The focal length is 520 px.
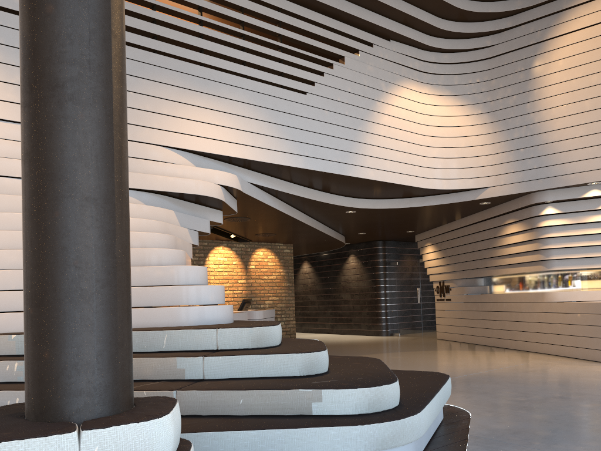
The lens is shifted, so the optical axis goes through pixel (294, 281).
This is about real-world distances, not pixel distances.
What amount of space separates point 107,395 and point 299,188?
6.50m

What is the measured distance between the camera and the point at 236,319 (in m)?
8.71

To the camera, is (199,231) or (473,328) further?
(473,328)

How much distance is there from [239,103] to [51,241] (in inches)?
202

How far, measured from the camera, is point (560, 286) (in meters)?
9.09

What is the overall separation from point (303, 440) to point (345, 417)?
13.2 inches

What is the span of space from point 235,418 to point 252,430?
0.99ft

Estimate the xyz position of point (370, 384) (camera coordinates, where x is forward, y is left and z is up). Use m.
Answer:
(3.26, -0.48, -0.65)

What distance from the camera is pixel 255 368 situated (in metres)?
3.61

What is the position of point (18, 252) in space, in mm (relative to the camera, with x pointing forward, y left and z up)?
(4471, 2385, 253)

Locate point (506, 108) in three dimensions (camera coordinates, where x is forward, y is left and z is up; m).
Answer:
(8.53, -3.49, 2.84)

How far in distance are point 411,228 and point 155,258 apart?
871 cm

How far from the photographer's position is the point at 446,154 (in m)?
8.80

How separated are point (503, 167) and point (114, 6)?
309 inches

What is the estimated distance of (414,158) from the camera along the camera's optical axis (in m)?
8.50

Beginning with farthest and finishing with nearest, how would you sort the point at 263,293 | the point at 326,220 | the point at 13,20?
the point at 263,293 → the point at 326,220 → the point at 13,20

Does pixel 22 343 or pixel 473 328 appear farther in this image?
pixel 473 328

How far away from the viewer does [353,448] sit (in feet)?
9.74

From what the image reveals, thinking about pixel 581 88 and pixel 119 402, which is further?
pixel 581 88

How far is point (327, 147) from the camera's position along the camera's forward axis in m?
7.36

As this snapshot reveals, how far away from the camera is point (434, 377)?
4.56 meters

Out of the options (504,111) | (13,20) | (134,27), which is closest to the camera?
(13,20)

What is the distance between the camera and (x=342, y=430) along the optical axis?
297 centimetres
